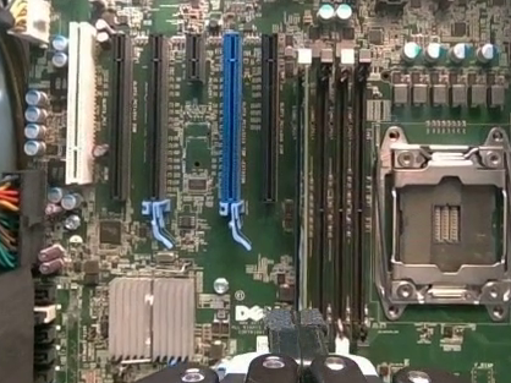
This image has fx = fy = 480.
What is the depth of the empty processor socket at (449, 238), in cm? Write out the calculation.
True size ≈ 8.5 cm
Opposite edges: (448, 305), (452, 146)
Size in pixels = √((452 − 448)² + (305 − 146)²) = 159 px
Depth = focal length × true size / size in pixels = 480 × 8.5 / 159 = 25.7 cm
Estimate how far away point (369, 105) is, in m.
0.264
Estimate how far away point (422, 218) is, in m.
0.259
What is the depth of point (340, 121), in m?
0.263
